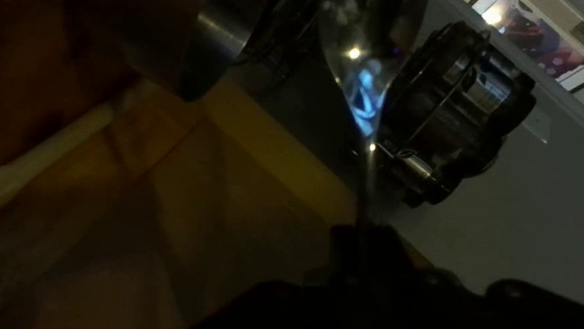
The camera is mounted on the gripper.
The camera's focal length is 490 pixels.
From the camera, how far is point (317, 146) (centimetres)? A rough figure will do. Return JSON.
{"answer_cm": 53}

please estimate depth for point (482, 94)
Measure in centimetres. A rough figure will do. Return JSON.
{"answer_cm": 43}

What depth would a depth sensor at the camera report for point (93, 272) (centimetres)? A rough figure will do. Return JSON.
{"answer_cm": 27}

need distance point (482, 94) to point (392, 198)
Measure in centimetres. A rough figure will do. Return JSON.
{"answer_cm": 15}

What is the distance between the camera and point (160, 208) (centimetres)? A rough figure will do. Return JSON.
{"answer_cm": 31}

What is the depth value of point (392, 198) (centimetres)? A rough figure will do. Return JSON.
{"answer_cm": 52}

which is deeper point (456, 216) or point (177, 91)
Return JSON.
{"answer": "point (456, 216)"}

